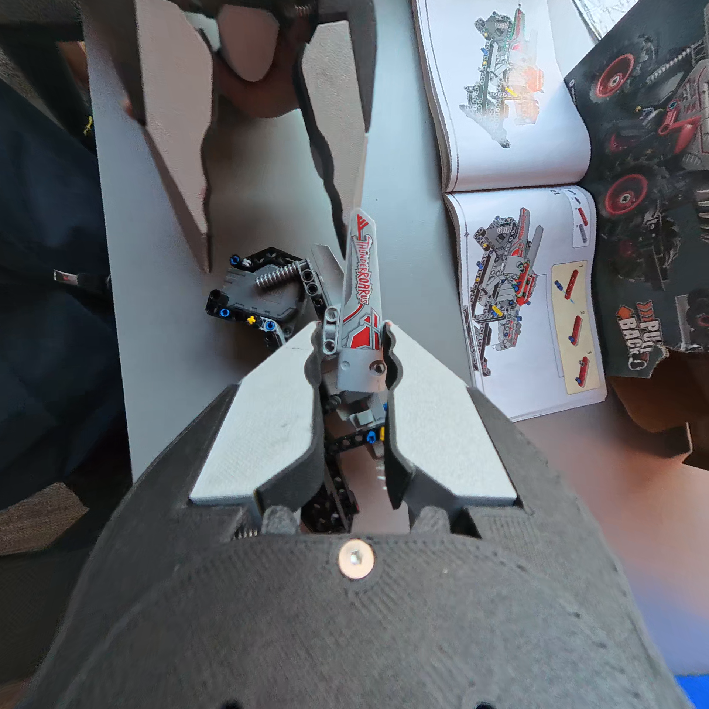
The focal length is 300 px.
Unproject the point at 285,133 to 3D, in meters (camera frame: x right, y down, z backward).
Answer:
(-0.051, -0.161, -0.218)

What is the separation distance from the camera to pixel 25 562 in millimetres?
246

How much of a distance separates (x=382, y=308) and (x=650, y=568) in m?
0.344

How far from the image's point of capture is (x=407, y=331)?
0.767ft

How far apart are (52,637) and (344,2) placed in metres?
0.470

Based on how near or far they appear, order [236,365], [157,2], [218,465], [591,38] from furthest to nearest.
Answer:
[591,38], [236,365], [157,2], [218,465]

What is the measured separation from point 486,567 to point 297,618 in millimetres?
31

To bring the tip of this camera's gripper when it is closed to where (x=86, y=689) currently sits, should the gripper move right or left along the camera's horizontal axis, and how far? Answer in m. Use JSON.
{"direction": "left", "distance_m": 0.033}

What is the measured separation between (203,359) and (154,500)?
15.8cm

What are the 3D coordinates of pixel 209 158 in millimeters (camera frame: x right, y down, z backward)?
(-101, -136, -207)

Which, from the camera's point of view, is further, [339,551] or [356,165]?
[356,165]

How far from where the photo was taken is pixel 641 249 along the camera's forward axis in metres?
0.223

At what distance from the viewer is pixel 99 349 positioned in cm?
24.3

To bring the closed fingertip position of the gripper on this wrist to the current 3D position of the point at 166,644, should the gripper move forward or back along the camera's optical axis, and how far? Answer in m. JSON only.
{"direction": "back", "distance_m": 0.112}

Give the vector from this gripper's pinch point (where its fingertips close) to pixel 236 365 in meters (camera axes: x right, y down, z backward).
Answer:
(-0.082, 0.022, -0.056)

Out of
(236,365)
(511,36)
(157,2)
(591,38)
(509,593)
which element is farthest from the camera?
(591,38)

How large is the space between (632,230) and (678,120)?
6.6cm

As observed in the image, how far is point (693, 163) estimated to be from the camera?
188 mm

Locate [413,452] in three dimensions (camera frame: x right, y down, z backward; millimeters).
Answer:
(14, 24, -73)

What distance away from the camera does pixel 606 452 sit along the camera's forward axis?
0.875ft

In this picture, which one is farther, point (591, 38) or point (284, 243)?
point (591, 38)

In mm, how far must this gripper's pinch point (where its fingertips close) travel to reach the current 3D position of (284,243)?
105

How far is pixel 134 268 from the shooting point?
0.197 meters

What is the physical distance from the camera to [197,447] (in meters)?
0.074

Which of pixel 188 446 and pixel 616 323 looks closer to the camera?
pixel 188 446

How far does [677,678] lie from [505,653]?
1.444 feet

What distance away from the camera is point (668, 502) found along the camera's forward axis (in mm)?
279
